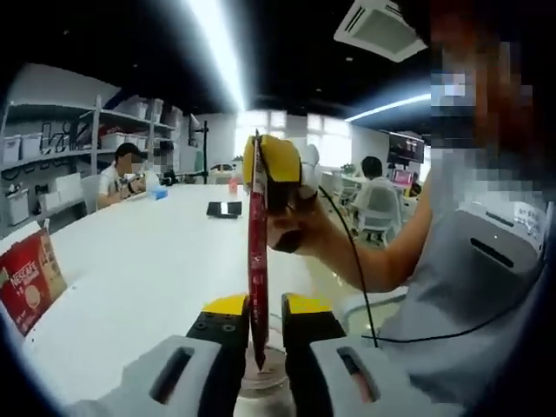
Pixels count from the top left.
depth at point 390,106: 304.3 cm
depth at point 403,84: 204.4 cm
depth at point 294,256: 53.0 cm
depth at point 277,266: 47.7 cm
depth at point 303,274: 44.5 cm
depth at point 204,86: 304.9 cm
